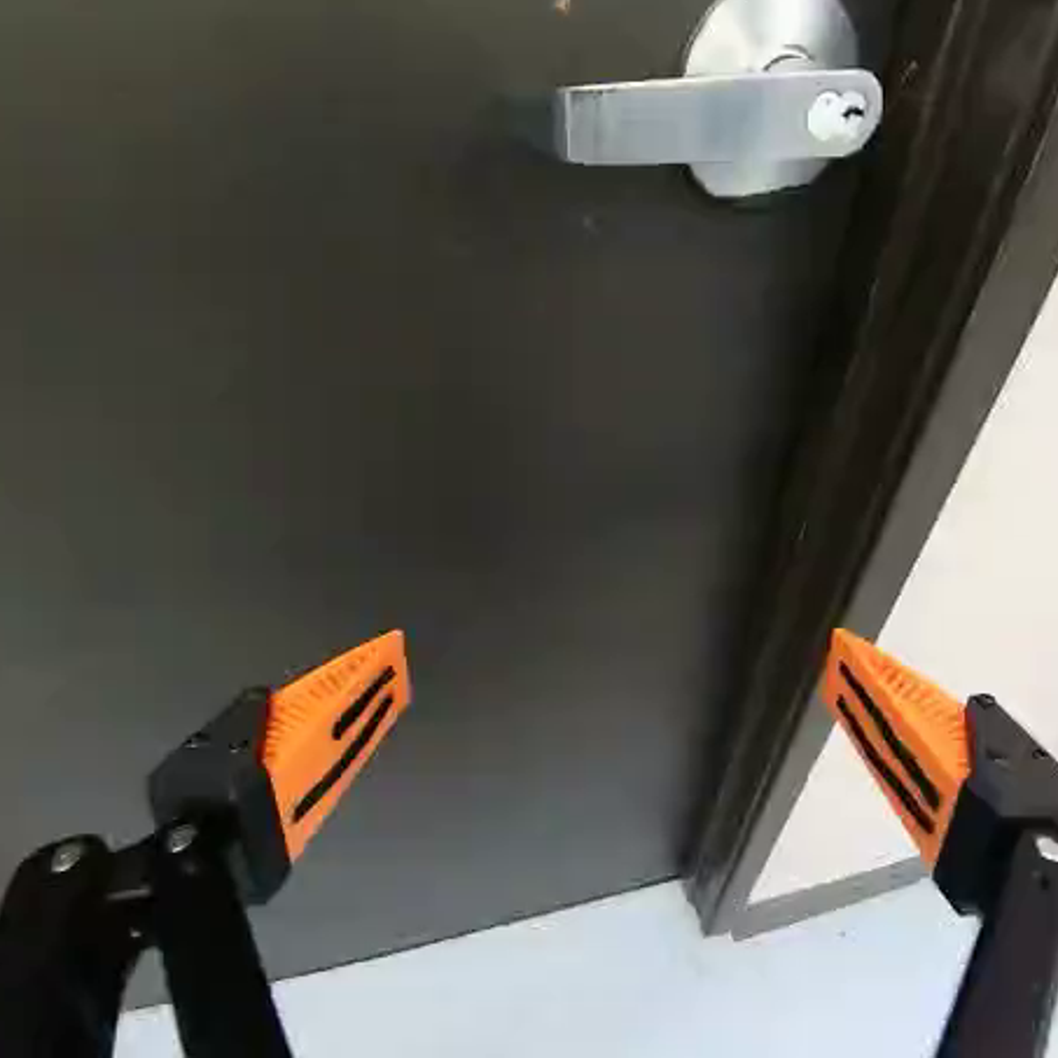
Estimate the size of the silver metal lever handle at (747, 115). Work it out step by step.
Physical size ≈ 12.3 cm
Endpoints: (551, 120), (878, 113)
Size in pixels = √((878 − 551)² + (120 − 113)²) = 327 px
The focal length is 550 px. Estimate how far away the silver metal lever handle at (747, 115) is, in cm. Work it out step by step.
Depth = focal length × physical size / size in pixels = 550 × 12.3 / 327 = 20.7 cm
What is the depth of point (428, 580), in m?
0.387
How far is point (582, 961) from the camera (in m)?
0.789
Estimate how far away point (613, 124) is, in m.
0.203
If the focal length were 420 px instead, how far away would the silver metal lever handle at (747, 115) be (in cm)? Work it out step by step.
Depth = focal length × physical size / size in pixels = 420 × 12.3 / 327 = 15.8 cm
